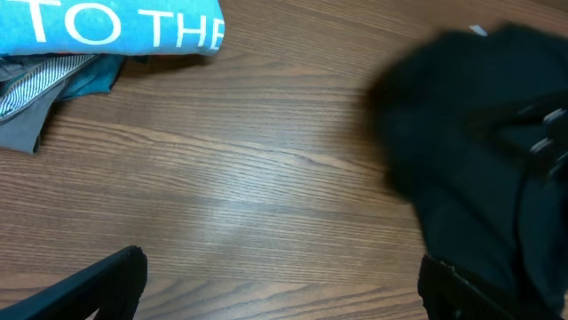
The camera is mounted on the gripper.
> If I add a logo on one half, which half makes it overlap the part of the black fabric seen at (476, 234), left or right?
right
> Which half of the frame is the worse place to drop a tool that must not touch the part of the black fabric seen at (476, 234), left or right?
right
